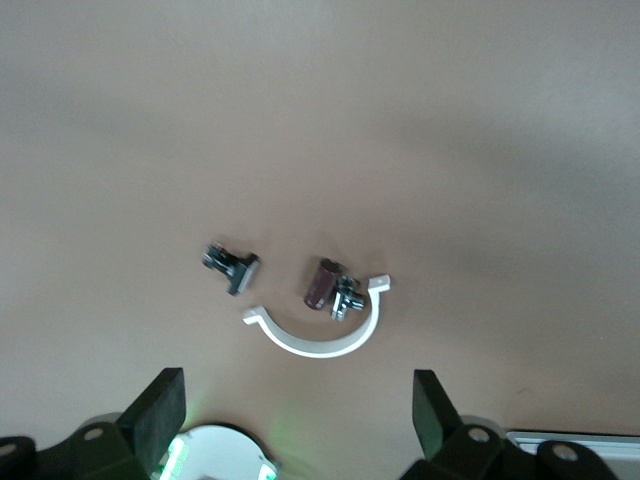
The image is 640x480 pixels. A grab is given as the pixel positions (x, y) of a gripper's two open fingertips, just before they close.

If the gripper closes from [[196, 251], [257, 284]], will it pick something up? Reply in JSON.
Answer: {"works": true}

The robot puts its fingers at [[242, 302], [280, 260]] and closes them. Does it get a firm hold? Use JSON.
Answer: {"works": false, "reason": "misses"}

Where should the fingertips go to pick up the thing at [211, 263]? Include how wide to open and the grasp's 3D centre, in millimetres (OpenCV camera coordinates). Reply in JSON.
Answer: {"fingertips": [[222, 286], [248, 243]], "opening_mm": 76, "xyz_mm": [-113, 28, 496]}

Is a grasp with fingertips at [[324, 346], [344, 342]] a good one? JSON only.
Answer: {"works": false, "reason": "too_narrow"}

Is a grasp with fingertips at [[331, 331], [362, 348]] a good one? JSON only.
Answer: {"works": true}

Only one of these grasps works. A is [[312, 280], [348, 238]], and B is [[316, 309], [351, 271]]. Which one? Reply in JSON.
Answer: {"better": "B", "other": "finger_hits_object"}

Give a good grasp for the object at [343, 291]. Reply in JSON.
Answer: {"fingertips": [[301, 279], [355, 315]]}

